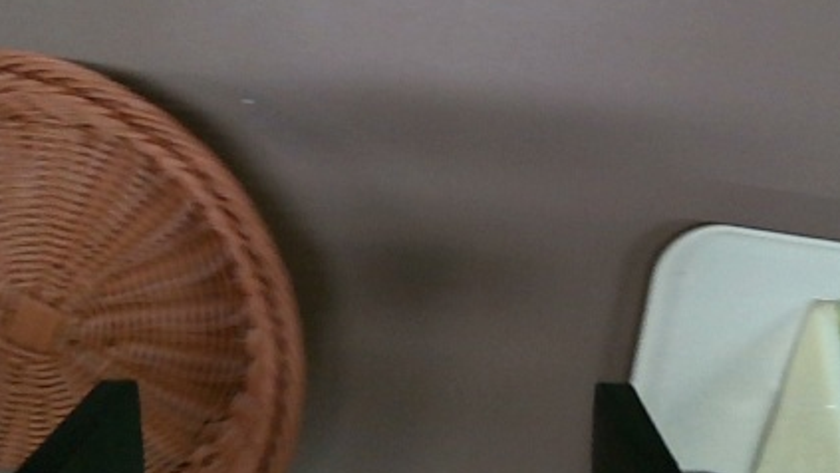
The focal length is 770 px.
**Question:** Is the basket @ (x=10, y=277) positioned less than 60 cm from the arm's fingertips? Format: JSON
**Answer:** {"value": true}

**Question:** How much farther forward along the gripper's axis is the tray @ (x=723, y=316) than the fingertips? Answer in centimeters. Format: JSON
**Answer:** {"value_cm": 23.4}

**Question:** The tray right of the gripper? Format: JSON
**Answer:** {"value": true}

